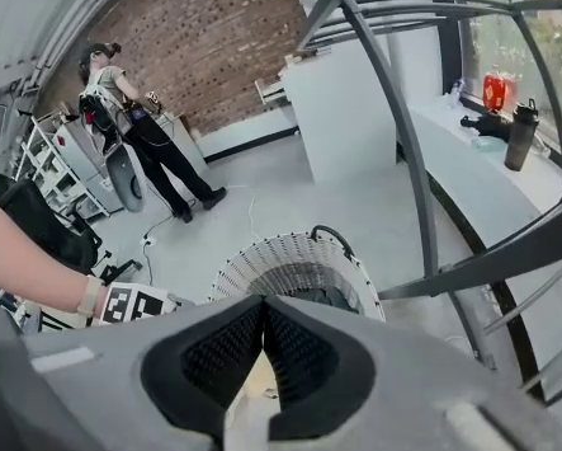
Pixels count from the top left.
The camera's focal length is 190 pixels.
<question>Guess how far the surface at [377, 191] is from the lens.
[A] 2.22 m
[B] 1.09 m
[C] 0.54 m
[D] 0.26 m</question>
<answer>[B]</answer>
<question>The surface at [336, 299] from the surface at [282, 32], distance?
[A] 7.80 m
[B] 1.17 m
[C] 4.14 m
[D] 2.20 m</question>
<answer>[D]</answer>
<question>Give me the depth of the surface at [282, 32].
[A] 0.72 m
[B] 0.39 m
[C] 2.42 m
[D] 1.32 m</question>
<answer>[D]</answer>
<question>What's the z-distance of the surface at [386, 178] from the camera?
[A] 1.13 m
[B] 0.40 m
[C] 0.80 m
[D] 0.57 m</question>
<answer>[A]</answer>
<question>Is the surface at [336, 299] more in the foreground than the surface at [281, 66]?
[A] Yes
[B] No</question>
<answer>[A]</answer>
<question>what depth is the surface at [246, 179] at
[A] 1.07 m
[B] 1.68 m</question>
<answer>[B]</answer>
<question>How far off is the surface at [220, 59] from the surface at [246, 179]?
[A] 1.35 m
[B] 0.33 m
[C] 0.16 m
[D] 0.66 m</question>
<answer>[A]</answer>
